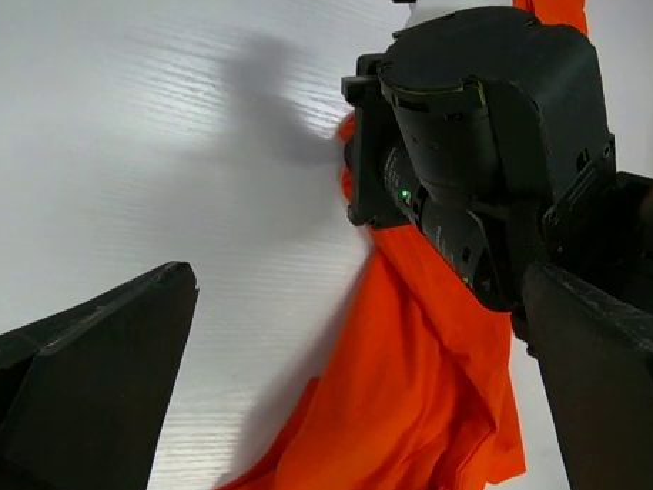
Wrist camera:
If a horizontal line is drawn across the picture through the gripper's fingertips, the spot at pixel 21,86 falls above it.
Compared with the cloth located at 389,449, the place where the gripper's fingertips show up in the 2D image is higher.
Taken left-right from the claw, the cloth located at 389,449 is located 0.014 m to the right.
